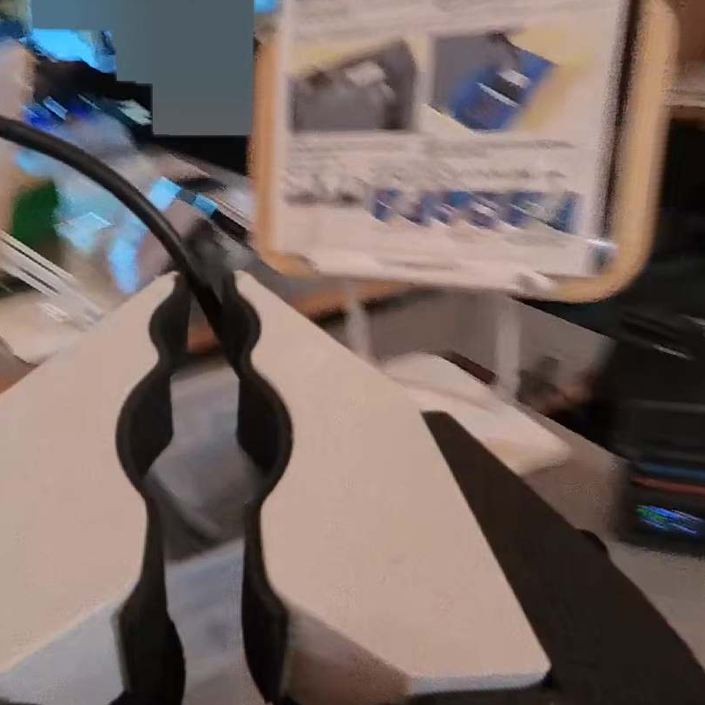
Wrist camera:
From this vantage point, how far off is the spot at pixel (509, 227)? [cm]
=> That's 61.1 centimeters.
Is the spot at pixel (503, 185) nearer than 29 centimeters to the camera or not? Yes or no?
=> no
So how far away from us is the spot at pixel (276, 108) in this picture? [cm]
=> The camera is 67.0 centimeters from the spot at pixel (276, 108).
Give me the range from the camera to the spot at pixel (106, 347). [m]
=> Around 0.103 meters.
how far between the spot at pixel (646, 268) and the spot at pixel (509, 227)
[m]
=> About 2.415 meters apart.
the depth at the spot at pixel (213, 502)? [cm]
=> It's 61.0 centimeters away.
